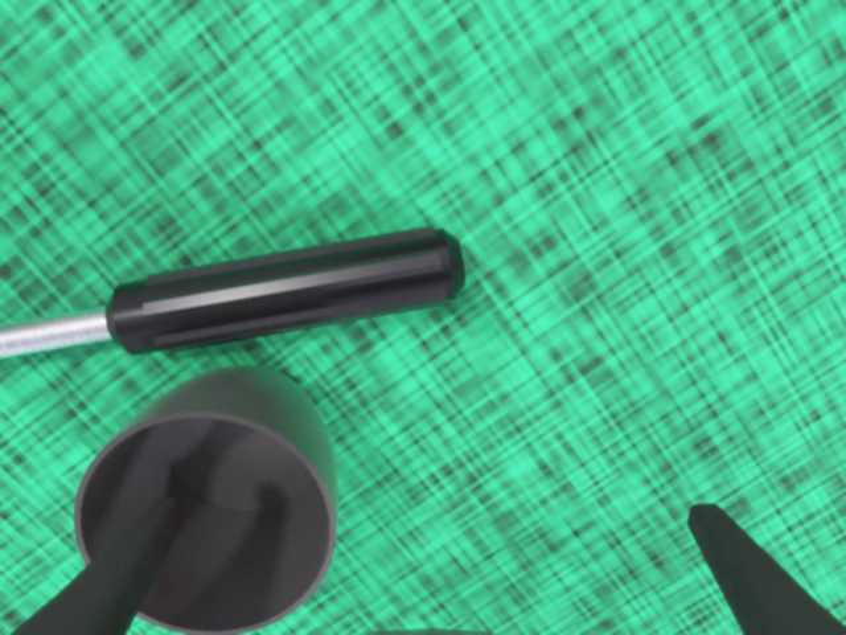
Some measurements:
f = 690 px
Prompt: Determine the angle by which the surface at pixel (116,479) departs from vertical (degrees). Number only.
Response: 6

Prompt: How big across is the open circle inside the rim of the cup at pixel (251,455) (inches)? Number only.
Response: 1.8

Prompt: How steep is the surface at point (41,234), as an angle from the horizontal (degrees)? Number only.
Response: 0

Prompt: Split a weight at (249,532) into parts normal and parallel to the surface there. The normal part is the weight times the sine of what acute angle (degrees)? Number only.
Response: 13

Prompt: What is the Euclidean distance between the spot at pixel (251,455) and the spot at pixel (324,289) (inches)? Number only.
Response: 1.9

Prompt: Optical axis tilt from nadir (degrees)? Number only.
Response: 17

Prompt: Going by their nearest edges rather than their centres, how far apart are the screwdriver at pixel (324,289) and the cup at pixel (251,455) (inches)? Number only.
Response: 0.2

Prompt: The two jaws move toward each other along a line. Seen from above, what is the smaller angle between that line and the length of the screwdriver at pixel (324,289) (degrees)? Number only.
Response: 9

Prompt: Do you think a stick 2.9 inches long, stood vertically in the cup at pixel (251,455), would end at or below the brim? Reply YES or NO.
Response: NO.

